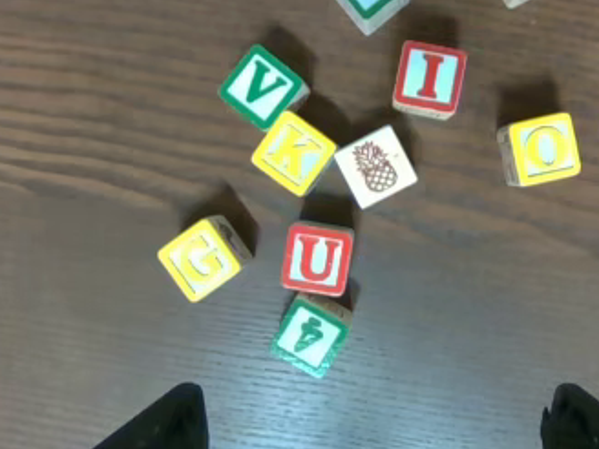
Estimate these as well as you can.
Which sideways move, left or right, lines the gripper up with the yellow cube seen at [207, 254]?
left
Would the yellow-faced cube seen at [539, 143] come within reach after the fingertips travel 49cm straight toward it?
yes
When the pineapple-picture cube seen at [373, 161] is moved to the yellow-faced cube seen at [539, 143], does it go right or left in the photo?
right
